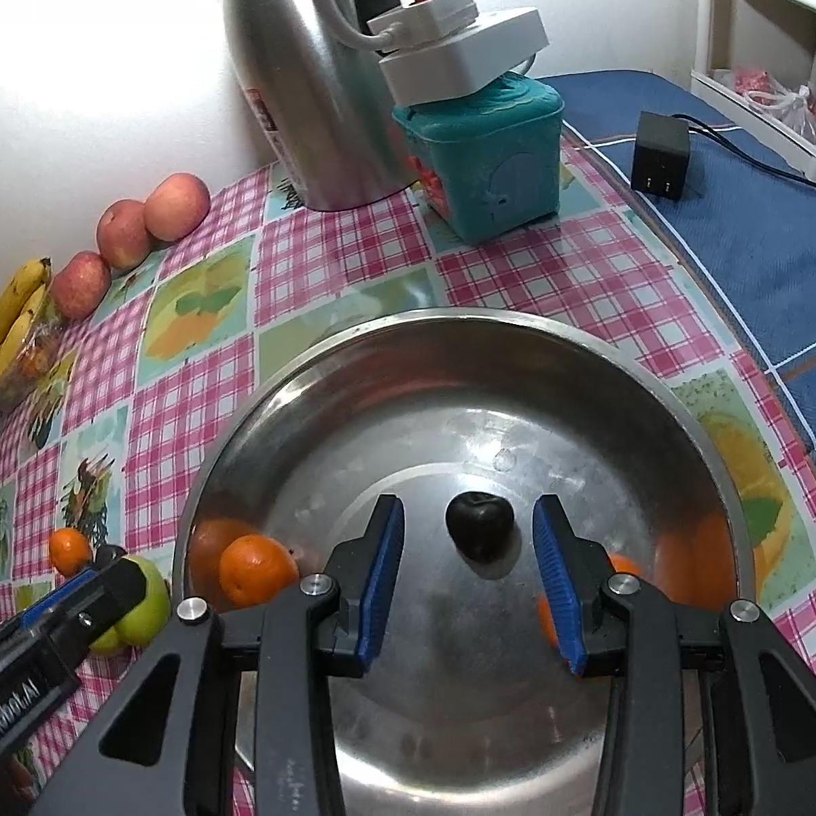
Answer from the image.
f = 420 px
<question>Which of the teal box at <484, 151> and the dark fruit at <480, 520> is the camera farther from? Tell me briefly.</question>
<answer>The teal box is further.</answer>
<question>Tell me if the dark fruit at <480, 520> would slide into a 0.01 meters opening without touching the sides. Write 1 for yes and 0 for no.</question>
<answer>0</answer>
